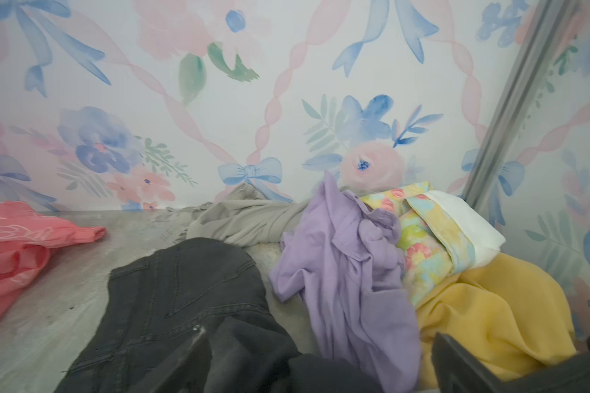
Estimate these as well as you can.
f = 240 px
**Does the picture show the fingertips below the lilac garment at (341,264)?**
Yes.

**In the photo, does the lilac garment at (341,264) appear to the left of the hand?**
No

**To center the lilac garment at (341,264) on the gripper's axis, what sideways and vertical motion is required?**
The alignment correction needed for the lilac garment at (341,264) in the gripper's frame is 3.0 cm to the right and 11.9 cm down.

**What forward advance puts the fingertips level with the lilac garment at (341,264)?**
Depth-wise, along the approach, the lilac garment at (341,264) lies in front of the fingers by 19.7 cm.

